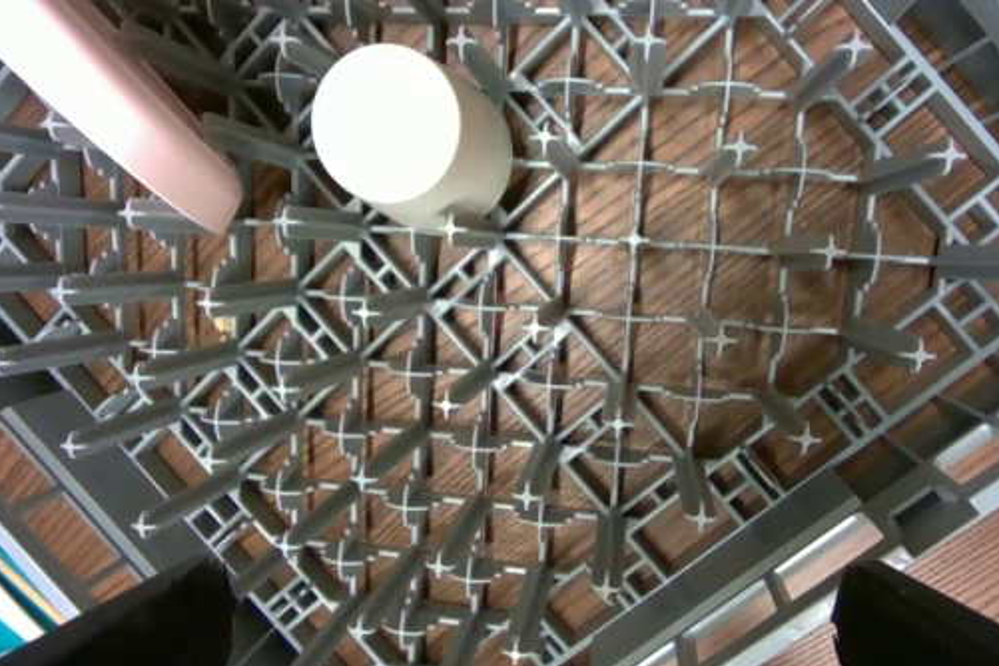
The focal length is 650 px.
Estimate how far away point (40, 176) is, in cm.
38.6
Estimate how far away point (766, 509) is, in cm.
33.9
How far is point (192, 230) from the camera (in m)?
0.33
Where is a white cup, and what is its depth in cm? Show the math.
Position in the image: (411, 140)
Opposite edges: (371, 205), (450, 73)
Span in the image = sqrt((450 - 371)**2 + (205 - 73)**2) = 154 px
Actual span ~ 5.7 cm
Distance from the camera = focal length * actual span / span in the image = 650 * 5.7 / 154 = 24.1 cm
